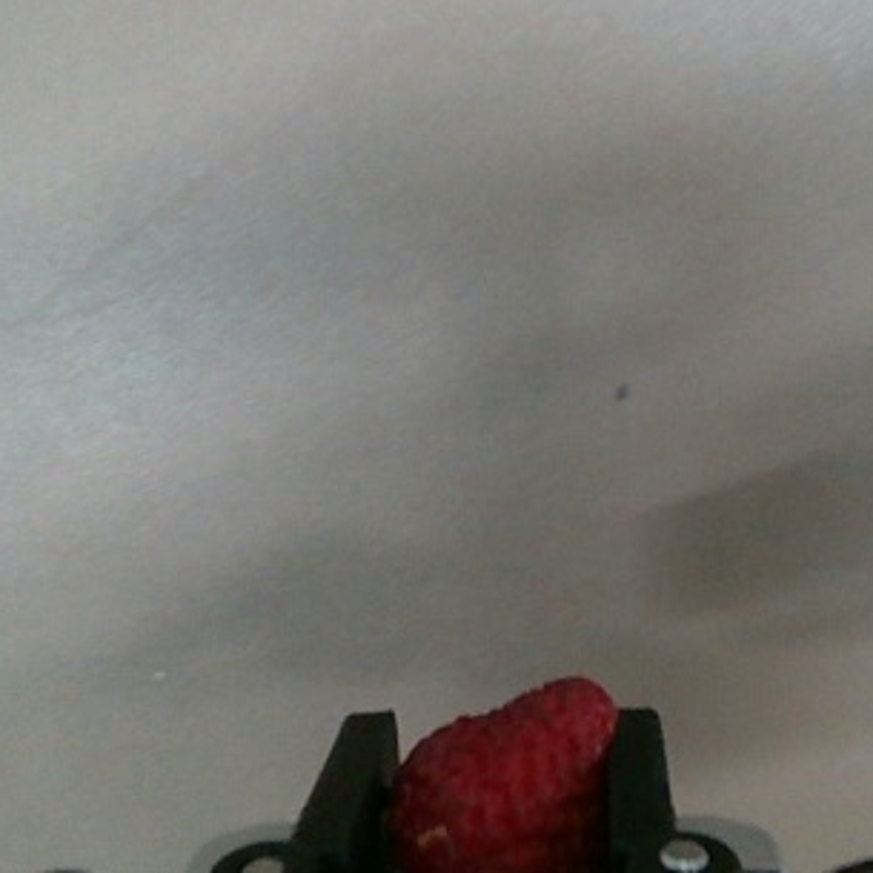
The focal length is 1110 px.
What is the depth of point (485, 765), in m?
0.13
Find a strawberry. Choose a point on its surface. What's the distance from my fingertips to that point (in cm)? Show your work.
Where the fingertips would meet: pixel (500, 768), depth ≈ 16.4 cm
Strawberry: pixel (499, 848), depth ≈ 12.7 cm
Ahead = object depth − fingertip depth = 12.7 − 16.4 = -3.7 cm
Right of the fingertips ≈ 0.2 cm
Down from the fingertips ≈ -0.4 cm
Straight-line distance = √(ahead² + right² + down²) = √((-3.7)² + 0.2² + (-0.4)²) = 3.7 cm
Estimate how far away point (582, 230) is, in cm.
18.8
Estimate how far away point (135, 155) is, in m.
0.20
